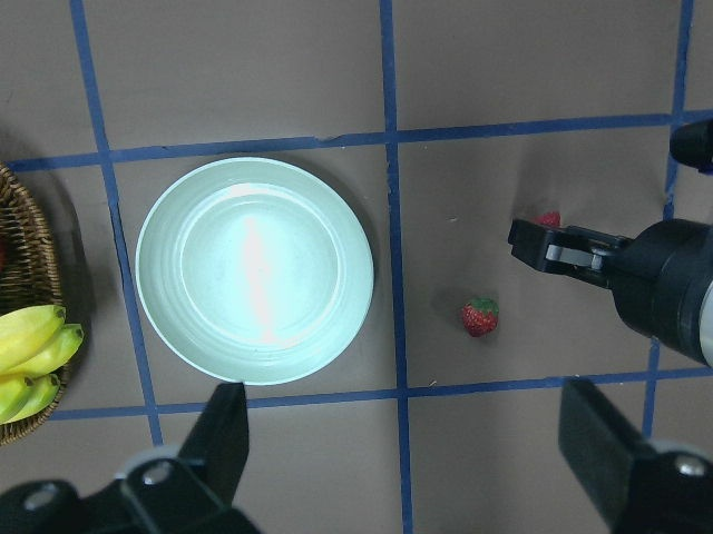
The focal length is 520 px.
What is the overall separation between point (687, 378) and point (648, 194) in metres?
0.189

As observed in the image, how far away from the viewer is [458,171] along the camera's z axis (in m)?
0.441

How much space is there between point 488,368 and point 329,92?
287 mm

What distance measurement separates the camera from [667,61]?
1.385 ft

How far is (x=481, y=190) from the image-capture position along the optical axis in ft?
1.463

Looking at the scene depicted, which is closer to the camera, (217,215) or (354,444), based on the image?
(217,215)

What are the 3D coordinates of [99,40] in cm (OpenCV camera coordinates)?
(-20.9, -17.7, 40.8)

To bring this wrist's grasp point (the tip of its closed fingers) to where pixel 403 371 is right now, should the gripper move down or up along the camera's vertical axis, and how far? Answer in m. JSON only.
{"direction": "down", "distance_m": 0.061}

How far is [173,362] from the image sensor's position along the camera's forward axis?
48.1cm

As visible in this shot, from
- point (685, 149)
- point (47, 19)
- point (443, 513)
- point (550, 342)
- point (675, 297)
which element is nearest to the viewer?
point (675, 297)

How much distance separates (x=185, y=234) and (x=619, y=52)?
38.6 centimetres

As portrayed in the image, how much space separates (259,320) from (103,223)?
0.515 ft

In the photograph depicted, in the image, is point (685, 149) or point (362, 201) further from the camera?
point (362, 201)

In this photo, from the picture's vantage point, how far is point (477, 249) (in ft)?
1.509

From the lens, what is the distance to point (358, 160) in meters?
0.436

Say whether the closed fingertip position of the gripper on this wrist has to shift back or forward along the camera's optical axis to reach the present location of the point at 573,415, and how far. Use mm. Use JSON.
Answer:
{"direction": "back", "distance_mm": 24}

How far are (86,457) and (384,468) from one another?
293 mm

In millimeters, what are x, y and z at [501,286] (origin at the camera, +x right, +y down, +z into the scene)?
(123, 19, 470)

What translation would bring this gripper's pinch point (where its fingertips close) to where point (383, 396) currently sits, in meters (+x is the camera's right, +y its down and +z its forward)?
(0.006, 0.087, 0.338)

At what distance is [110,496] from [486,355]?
1.386 feet

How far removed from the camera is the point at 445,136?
1.421 feet

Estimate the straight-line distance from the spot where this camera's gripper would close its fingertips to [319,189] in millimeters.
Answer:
287

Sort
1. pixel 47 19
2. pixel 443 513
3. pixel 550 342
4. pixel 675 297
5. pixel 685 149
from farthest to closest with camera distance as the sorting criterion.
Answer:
pixel 443 513 > pixel 550 342 > pixel 47 19 > pixel 685 149 > pixel 675 297

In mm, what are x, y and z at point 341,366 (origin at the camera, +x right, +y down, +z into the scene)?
(-22, 95, 487)

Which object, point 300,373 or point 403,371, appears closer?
point 300,373

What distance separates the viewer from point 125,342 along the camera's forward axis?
18.71 inches

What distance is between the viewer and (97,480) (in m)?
0.515
